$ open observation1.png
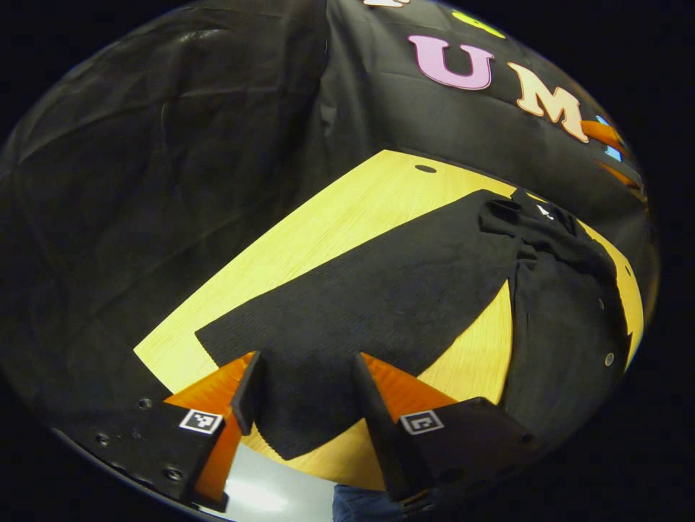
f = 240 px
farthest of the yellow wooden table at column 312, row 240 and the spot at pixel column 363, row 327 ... The yellow wooden table at column 312, row 240.
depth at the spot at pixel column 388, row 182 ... 420 mm.
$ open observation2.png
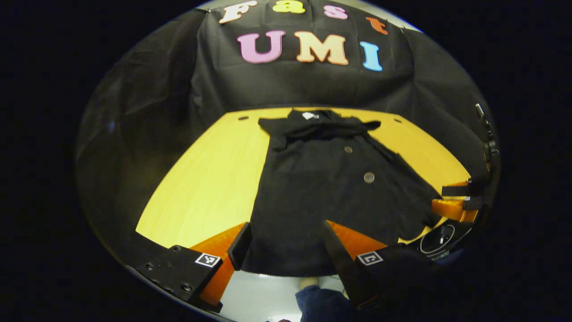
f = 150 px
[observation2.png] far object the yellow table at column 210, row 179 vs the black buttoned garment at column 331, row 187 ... The yellow table.
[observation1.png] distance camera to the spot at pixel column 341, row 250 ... 251 mm.
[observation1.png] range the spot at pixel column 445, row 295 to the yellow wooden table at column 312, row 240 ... 161 mm.
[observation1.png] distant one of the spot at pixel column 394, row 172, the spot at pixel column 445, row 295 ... The spot at pixel column 394, row 172.
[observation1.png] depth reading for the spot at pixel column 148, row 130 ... 208 mm.
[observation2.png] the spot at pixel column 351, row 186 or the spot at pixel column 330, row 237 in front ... The spot at pixel column 330, row 237.
